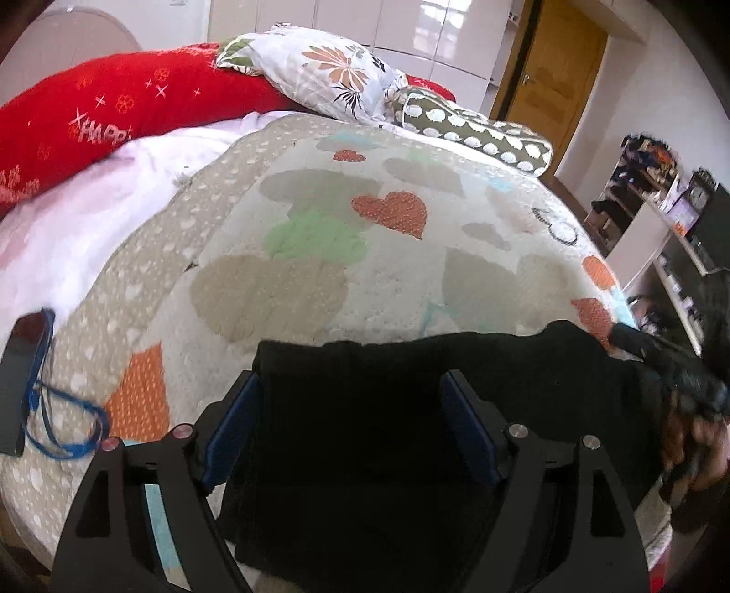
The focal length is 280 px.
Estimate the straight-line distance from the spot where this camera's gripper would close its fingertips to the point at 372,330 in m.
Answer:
0.077

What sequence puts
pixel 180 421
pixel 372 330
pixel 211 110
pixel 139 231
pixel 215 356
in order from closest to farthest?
pixel 180 421 < pixel 215 356 < pixel 372 330 < pixel 139 231 < pixel 211 110

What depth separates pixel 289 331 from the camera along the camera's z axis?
0.638 feet

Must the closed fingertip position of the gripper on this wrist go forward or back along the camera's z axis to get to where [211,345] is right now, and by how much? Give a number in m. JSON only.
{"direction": "forward", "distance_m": 0.046}

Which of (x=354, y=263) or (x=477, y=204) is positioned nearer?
(x=354, y=263)

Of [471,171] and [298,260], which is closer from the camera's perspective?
[298,260]

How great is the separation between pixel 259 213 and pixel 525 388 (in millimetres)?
290

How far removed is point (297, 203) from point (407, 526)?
11.99 inches

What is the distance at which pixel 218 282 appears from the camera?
211 millimetres

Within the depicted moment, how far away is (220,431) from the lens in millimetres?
71

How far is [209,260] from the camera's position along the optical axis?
0.224m

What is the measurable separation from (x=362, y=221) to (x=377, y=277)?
0.080m

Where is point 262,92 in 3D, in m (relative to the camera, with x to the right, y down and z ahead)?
(-0.193, -0.449, 0.470)

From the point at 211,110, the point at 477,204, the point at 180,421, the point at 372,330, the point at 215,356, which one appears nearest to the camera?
the point at 180,421

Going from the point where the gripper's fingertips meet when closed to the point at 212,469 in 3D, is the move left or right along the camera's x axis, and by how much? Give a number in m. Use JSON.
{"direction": "left", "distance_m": 0.037}

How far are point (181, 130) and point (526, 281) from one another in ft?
2.060

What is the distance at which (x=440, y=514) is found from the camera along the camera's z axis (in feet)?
0.381

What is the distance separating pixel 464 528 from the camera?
0.109 m

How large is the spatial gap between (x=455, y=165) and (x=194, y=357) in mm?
488

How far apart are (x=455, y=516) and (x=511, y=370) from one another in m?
0.109

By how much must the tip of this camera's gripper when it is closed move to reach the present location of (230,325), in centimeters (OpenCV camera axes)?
(-8.6, -1.5, 5.8)

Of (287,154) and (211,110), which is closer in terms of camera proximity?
(287,154)

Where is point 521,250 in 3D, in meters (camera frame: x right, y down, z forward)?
(0.219, -0.061, 0.311)

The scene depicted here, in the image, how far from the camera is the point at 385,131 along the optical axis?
520 millimetres

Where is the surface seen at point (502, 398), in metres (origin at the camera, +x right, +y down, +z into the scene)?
(0.102, 0.067, 0.161)

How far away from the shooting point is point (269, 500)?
115 mm

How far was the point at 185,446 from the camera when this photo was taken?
0.061 metres
